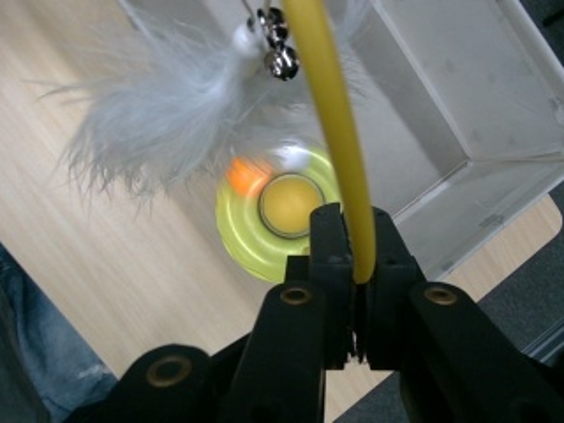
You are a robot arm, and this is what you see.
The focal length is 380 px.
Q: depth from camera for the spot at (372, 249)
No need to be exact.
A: 0.08 meters
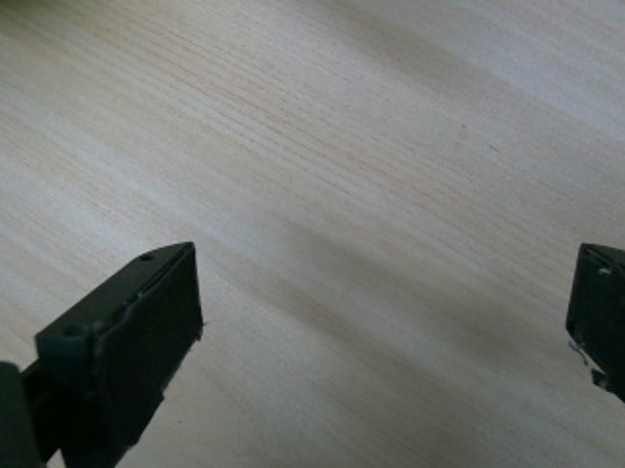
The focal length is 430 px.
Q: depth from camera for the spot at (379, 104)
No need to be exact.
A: 0.12 meters
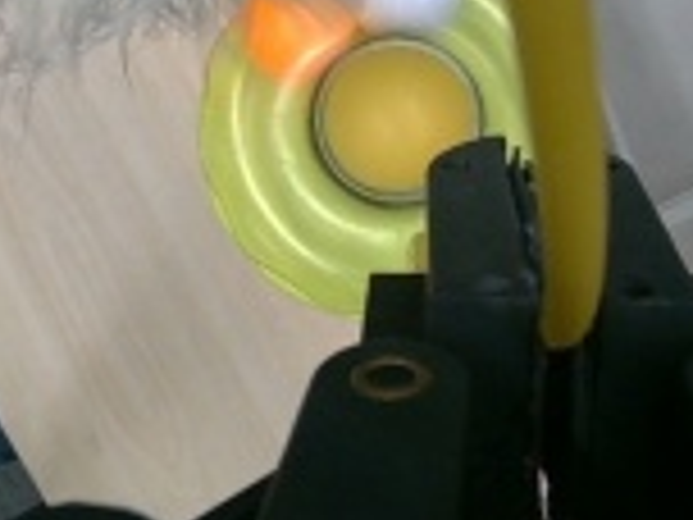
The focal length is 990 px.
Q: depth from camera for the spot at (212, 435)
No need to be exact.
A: 0.49 meters
